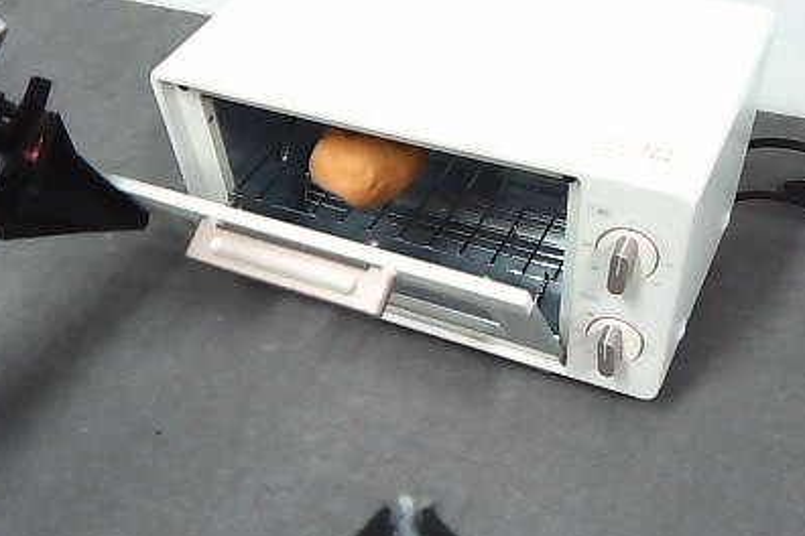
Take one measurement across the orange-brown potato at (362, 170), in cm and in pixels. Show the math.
Actual span ≈ 6.8 cm
Edge pixels: (309, 159), (411, 181)
Span in pixels = √((411 - 309)² + (181 - 159)²) = 104 px
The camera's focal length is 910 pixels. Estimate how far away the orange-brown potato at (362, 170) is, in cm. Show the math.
Depth = focal length × actual span / span in pixels = 910 × 6.8 / 104 = 59.5 cm
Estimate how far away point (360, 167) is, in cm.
58.4
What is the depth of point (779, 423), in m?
0.64
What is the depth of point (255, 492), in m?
0.62
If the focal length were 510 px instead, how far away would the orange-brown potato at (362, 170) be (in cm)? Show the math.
Depth = focal length × actual span / span in pixels = 510 × 6.8 / 104 = 33.3 cm
